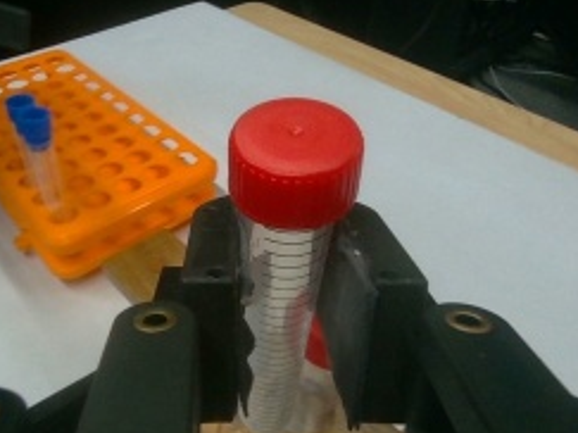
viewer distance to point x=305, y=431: 16.8 cm
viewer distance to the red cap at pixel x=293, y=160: 6.5 cm
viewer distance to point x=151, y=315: 7.0 cm
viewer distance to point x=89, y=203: 31.1 cm
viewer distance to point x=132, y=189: 32.8 cm
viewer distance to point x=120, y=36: 59.8 cm
